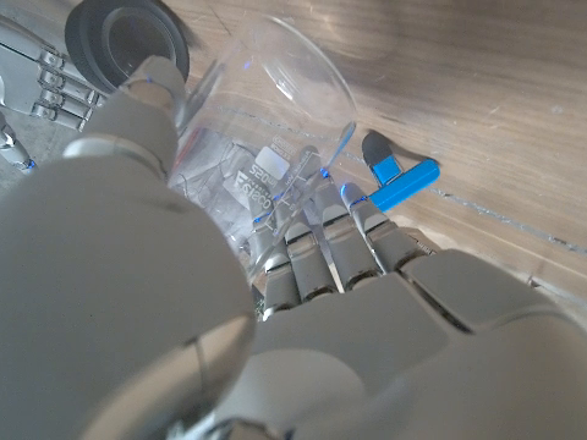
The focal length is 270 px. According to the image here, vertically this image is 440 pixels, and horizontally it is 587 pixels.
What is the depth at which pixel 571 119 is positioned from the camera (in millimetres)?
119

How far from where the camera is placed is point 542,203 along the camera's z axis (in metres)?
0.205

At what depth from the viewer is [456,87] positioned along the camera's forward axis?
14.1 centimetres

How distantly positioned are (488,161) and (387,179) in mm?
79

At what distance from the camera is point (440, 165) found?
241 mm

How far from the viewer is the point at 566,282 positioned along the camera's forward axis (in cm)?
38.4

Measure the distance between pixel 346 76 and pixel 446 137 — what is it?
0.082m

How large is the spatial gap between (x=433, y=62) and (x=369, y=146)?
0.114 meters

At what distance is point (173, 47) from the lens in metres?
0.256

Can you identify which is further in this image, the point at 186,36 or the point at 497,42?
the point at 186,36

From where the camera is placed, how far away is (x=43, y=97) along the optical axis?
14.55 inches

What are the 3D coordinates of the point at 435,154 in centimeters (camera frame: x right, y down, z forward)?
(12.2, -5.1, 22.5)

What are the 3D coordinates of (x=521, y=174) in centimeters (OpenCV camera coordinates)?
(16.1, -3.0, 18.1)

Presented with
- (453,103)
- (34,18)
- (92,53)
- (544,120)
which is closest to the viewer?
(544,120)

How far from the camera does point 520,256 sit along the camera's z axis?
0.384 m

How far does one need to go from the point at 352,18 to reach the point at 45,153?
0.983m

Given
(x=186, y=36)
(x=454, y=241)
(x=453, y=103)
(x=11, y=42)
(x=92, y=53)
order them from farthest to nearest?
(x=454, y=241)
(x=11, y=42)
(x=186, y=36)
(x=92, y=53)
(x=453, y=103)

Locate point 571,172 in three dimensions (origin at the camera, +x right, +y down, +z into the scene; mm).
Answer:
(167, -26, 152)

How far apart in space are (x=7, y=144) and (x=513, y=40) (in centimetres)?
50.3

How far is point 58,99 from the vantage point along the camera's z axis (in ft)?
1.257

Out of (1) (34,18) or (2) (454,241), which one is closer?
(2) (454,241)

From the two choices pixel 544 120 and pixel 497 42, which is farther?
pixel 544 120

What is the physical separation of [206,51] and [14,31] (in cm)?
22.8
